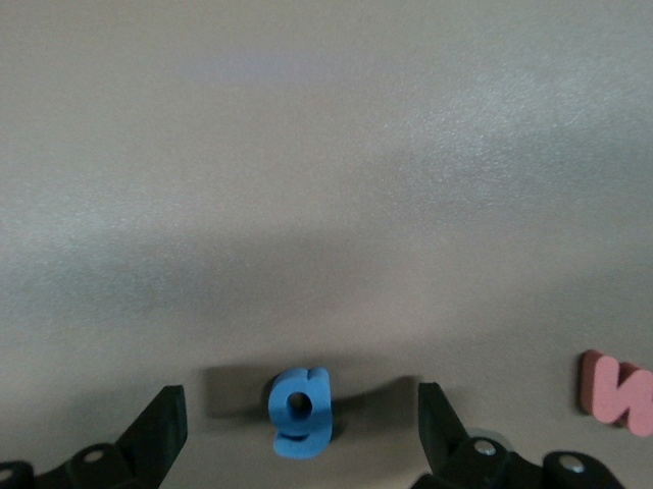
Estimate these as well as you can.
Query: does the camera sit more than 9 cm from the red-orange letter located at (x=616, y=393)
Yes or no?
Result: yes
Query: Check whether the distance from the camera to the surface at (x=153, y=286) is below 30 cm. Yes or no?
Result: yes
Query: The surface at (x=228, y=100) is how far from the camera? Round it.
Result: ~15 cm
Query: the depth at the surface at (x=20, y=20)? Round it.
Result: ~14 cm
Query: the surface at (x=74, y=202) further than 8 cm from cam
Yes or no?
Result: yes
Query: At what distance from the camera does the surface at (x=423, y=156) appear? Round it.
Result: ~14 cm
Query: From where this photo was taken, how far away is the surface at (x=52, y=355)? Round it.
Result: ~16 cm
